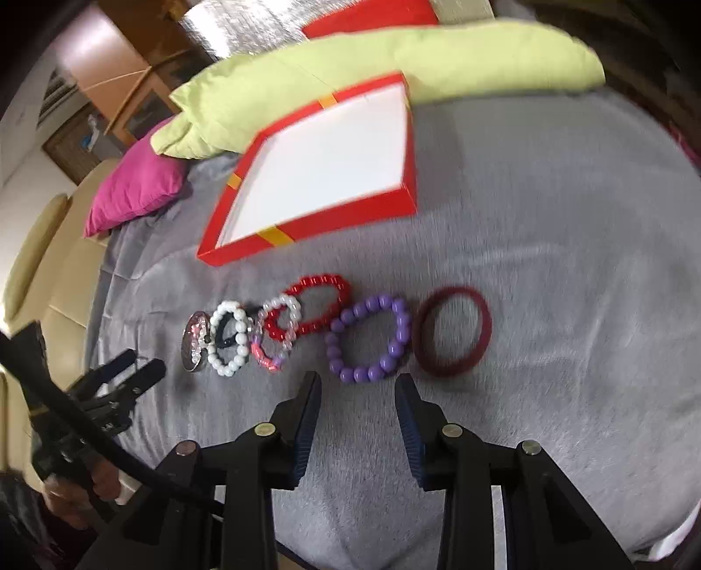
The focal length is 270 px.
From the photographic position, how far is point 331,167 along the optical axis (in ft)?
0.886

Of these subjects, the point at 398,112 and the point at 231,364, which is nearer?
the point at 231,364

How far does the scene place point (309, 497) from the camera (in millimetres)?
140

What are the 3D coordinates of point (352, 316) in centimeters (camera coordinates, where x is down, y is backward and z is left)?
(0.4, -17.4, 0.2)

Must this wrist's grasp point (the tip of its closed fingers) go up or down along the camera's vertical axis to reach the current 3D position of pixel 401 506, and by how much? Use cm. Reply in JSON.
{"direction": "down", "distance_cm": 7.1}

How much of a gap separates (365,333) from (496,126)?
267 mm

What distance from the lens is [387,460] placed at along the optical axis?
13.2cm

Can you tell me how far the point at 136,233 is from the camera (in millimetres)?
530

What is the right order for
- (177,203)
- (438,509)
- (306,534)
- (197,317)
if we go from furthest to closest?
(177,203)
(197,317)
(306,534)
(438,509)

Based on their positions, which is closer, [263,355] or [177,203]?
[263,355]

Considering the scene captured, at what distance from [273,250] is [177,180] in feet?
1.536

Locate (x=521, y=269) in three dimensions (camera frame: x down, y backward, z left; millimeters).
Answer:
(-25, -144, -104)

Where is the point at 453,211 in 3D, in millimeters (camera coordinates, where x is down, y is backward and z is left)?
(-74, -184, -74)

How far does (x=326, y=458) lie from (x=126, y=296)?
24.39 inches

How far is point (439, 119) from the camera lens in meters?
0.254

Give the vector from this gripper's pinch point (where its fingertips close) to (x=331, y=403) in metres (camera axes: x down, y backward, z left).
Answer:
(0.022, -0.031, 0.016)

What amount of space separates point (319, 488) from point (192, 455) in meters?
0.107

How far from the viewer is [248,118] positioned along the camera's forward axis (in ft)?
1.143

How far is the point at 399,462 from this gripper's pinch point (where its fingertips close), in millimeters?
52

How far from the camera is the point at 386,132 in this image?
0.267 meters

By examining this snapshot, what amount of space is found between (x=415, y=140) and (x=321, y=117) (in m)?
0.197

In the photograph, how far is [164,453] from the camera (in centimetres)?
21.3

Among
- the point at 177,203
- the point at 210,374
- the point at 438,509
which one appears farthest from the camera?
the point at 177,203

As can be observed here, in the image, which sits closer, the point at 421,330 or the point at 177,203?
the point at 421,330

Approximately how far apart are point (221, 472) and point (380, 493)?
3.94 inches

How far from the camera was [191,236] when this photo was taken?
0.374 m

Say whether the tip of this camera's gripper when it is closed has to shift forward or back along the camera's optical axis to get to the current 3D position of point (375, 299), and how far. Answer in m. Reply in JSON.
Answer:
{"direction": "forward", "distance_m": 0.042}
